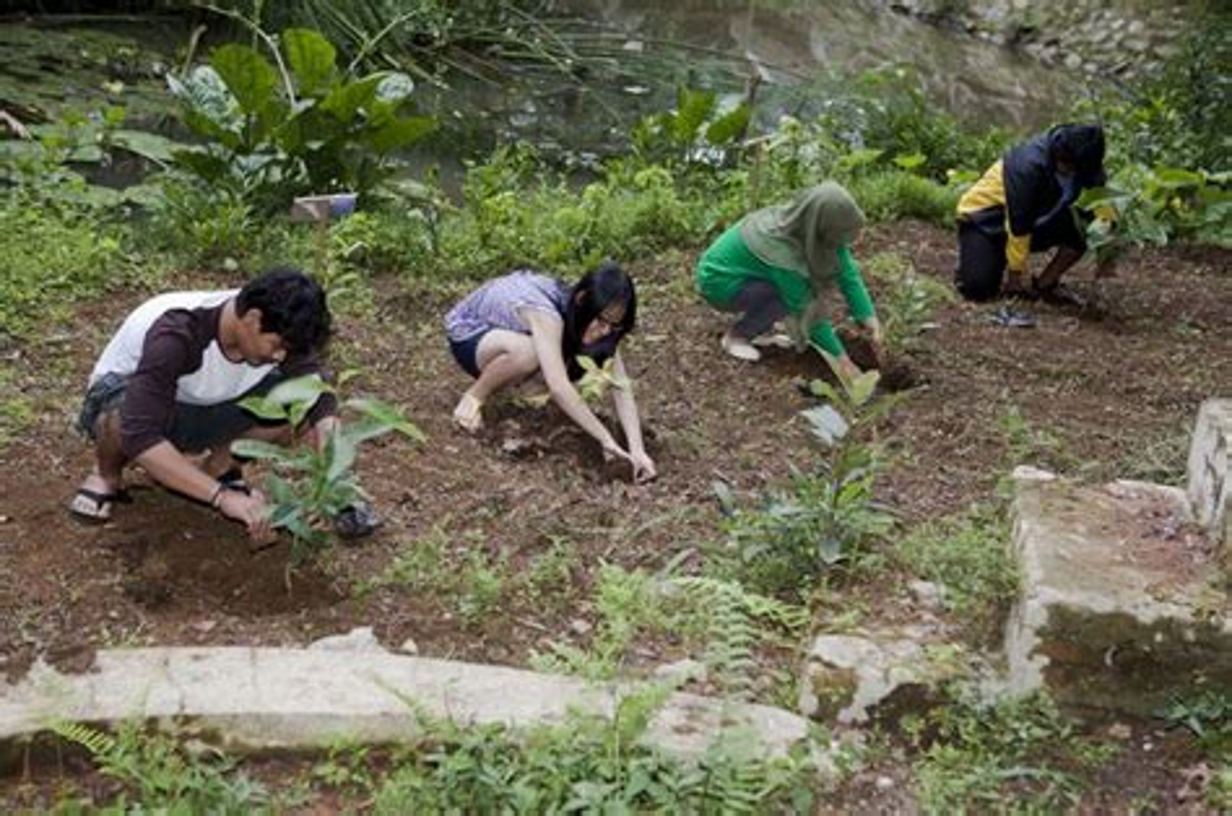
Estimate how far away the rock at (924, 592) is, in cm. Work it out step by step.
Opposite edges: (907, 588), (945, 594)
True size ≈ 9.4 cm
Size in pixels = √((945 - 907)² + (594 - 588)²) = 38 px
Focal length ≈ 1370 px
Depth = focal length · true size / size in pixels = 1370 · 9.4 / 38 = 338.9 cm
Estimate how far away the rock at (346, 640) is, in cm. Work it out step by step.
Opposite edges: (308, 646), (383, 646)
True size ≈ 16.9 cm
Size in pixels = 383 - 308 = 75 px
Depth = focal length · true size / size in pixels = 1370 · 16.9 / 75 = 308.7 cm
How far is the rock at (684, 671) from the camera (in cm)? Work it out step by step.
Opposite edges: (655, 678), (706, 666)
True size ≈ 11.7 cm
Size in pixels = √((706 - 655)² + (678 - 666)²) = 52 px
Depth = focal length · true size / size in pixels = 1370 · 11.7 / 52 = 308.2 cm
